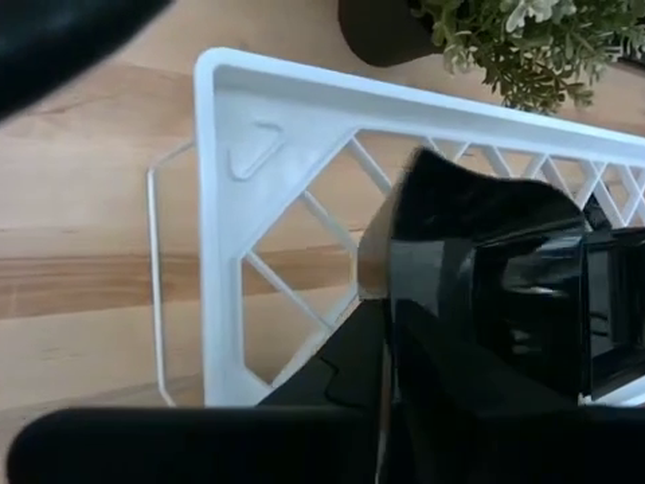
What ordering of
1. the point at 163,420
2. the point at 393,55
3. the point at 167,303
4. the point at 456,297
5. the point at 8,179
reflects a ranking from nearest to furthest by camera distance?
the point at 163,420 → the point at 456,297 → the point at 8,179 → the point at 167,303 → the point at 393,55

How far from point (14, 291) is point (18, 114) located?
3.36 inches

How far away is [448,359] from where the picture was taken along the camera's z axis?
0.071 meters

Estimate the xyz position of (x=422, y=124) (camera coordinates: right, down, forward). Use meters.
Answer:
(0.036, -0.042, 0.154)

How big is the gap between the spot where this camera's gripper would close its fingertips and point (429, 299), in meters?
0.019

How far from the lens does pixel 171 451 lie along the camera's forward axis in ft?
0.119

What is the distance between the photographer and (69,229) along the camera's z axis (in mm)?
230

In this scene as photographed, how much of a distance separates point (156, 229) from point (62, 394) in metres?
0.096

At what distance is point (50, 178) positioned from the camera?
22.6 centimetres

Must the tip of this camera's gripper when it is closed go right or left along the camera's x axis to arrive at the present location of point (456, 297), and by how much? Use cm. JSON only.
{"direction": "right", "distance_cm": 2.2}

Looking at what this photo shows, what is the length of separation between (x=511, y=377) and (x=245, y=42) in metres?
0.266

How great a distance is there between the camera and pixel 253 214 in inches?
4.95

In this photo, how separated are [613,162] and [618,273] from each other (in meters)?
0.064

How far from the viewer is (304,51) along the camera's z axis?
0.964ft

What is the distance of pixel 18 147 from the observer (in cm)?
22.0

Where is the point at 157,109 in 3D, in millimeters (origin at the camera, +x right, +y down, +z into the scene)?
(-91, -74, 250)

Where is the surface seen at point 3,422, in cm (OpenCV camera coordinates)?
(-15.3, 8.7, 21.6)

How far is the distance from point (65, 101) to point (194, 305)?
126 mm

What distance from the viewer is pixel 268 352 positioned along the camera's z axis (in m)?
0.278

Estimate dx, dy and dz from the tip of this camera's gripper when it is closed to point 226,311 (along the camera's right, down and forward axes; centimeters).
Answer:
(-4.2, -0.2, 0.6)

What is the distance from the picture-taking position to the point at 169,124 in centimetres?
25.3

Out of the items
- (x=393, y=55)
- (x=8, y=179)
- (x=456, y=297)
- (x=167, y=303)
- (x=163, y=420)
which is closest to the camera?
(x=163, y=420)

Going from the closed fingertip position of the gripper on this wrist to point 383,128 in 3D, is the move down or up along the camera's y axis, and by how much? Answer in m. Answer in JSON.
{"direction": "up", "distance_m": 0.059}

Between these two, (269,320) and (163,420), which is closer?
(163,420)

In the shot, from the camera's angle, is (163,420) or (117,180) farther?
(117,180)

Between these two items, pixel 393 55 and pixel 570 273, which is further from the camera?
pixel 393 55

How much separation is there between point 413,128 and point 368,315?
8.5 cm
